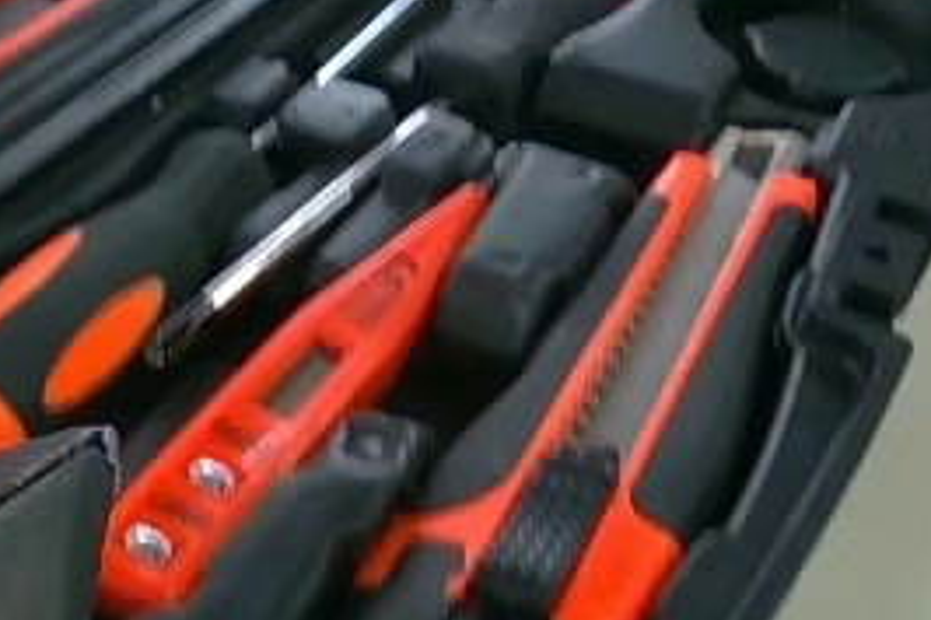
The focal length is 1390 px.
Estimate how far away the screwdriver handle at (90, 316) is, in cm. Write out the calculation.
Actual span ≈ 2.3 cm
Endpoints: (30, 256), (134, 360)
Span in the image = √((134 - 30)² + (360 - 256)²) = 147 px
Depth = focal length × actual span / span in the image = 1390 × 2.3 / 147 = 21.7 cm
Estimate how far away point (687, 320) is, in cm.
22.6
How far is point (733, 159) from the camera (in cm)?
26.6
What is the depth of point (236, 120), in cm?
26.1
